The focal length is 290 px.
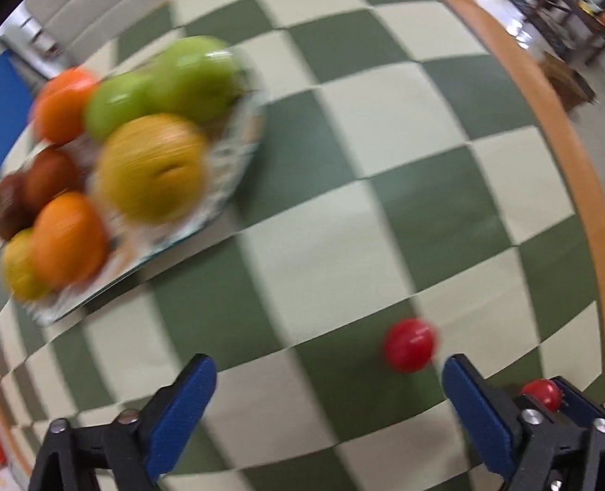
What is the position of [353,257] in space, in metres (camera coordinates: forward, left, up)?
(0.166, -0.030, -0.007)

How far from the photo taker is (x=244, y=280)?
172mm

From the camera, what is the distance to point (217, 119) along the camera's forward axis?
0.519 feet

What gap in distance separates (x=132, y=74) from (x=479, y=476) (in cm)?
38.8

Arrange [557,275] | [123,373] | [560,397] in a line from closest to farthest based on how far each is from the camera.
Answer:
[560,397]
[557,275]
[123,373]

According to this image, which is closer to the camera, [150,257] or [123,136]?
[123,136]

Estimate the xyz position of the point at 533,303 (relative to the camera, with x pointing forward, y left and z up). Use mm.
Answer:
(148, -158, -36)

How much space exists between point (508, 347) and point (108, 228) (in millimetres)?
296

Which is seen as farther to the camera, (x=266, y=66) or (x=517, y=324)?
(x=266, y=66)

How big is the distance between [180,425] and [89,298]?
0.14 m

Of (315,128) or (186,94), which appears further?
(315,128)

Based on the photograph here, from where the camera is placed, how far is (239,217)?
0.576 ft

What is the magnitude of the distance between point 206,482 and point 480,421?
0.21 meters

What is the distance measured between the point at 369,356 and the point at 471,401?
0.09m

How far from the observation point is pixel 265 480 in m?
0.16

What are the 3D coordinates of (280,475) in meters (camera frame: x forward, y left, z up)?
(0.157, 0.020, -0.163)

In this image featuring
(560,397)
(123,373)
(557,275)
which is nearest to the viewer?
(560,397)

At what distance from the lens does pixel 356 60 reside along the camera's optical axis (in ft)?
0.58

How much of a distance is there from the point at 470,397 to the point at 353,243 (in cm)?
10.8

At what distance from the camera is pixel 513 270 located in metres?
0.15

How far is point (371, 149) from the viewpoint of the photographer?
0.17m

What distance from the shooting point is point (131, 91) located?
0.456 ft

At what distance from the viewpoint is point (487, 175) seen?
16.0 centimetres
